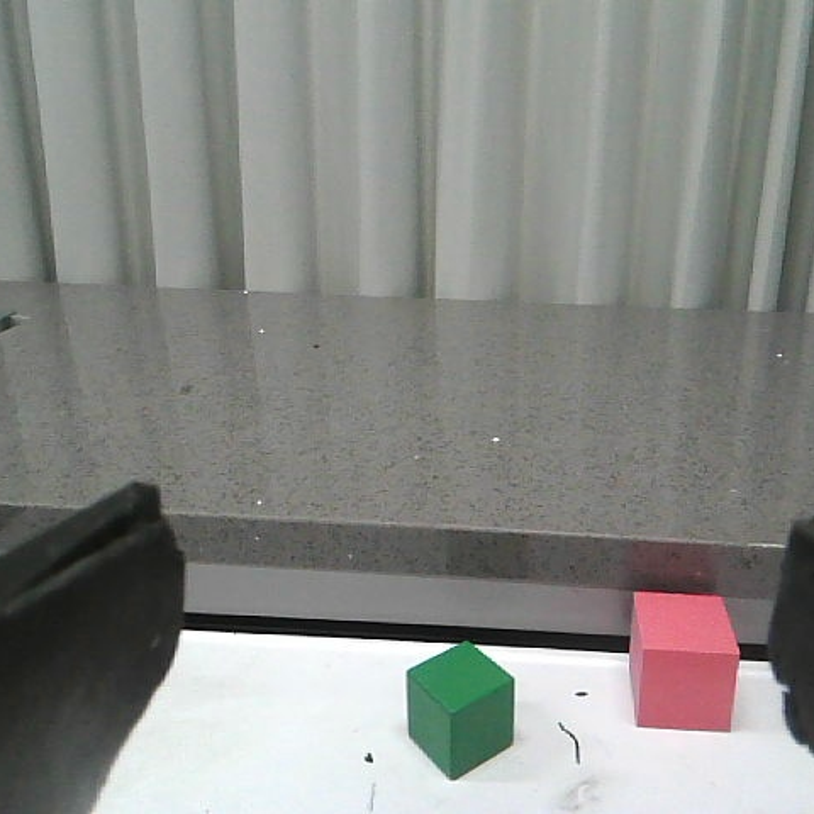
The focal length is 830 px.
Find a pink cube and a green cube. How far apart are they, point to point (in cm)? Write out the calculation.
Pink cube: pixel (684, 648), depth ≈ 51.5 cm
Green cube: pixel (460, 702), depth ≈ 48.4 cm
Difference in the image plane ≈ 13.8 cm
Depth difference = 51.5 - 48.4 = 3.1 cm
Straight-line distance = sqrt(difference in the image plane^2 + depth difference^2) = sqrt(13.8^2 + 3.1^2) = 14.1 cm
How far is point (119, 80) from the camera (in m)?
1.16
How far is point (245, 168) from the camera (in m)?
1.16
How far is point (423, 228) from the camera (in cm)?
120.5
